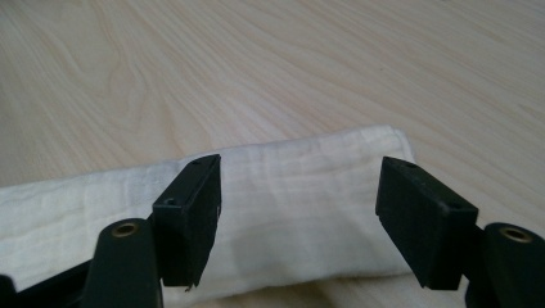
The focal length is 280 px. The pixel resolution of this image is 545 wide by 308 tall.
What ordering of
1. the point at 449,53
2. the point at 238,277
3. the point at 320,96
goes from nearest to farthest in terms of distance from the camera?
the point at 238,277, the point at 320,96, the point at 449,53

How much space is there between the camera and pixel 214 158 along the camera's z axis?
0.302ft

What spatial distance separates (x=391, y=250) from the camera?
0.13 m

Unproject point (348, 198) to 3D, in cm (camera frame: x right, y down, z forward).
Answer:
(4.0, 2.3, 14.4)

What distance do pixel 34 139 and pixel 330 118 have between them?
177mm

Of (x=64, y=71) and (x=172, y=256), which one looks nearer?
(x=172, y=256)

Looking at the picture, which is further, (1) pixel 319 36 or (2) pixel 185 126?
(1) pixel 319 36

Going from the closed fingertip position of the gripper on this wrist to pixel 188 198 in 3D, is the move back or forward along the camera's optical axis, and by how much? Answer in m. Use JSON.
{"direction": "back", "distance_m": 0.044}

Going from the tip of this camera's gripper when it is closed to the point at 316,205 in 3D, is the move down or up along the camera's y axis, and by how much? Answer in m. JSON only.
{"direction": "down", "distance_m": 0.020}

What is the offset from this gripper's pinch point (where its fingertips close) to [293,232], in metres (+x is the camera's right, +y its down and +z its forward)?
(0.002, 0.032, 0.022)

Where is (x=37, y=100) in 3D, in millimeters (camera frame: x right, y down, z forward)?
(-151, -34, 179)

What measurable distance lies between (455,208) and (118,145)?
6.43 inches

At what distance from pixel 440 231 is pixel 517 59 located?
0.21m

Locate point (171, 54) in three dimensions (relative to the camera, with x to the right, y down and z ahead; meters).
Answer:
(-0.073, -0.072, 0.202)

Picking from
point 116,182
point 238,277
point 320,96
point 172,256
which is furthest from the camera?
point 320,96

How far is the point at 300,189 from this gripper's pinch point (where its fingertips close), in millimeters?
37

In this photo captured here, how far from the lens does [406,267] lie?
12.6 centimetres

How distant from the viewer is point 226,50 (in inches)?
8.00

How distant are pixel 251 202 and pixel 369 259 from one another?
0.06 metres

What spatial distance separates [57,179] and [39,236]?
0.102ft

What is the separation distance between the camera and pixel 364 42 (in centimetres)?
20.9

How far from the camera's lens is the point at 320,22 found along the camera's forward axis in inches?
8.73

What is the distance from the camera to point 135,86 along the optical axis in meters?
0.18

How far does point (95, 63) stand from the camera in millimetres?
197

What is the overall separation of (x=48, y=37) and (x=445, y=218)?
10.96 inches

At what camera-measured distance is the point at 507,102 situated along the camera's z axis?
0.589 ft

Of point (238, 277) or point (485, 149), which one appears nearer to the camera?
point (238, 277)
